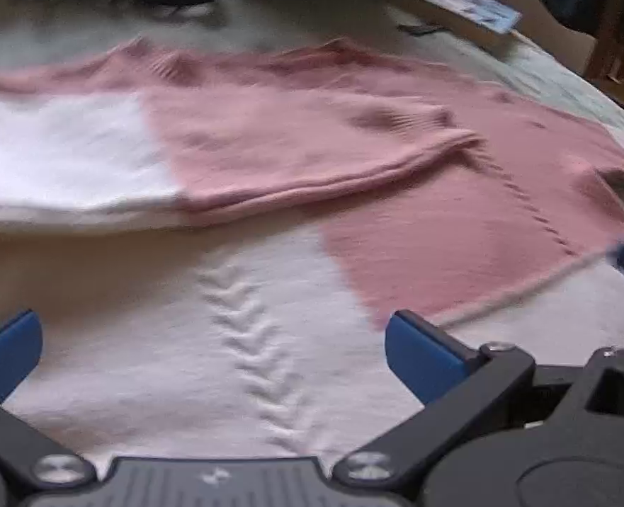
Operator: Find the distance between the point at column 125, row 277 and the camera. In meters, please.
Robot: Roughly 0.199 meters from the viewpoint.
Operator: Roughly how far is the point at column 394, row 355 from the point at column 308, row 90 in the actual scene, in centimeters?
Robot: Just about 25.8 centimeters.
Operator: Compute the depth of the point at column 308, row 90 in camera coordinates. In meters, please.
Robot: It's 0.360 meters away.
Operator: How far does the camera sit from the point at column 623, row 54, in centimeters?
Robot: The camera is 130.4 centimeters from the point at column 623, row 54.
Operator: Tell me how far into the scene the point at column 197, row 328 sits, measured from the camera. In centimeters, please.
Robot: Looks like 19.6 centimeters.
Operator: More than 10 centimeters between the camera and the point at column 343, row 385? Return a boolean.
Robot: true
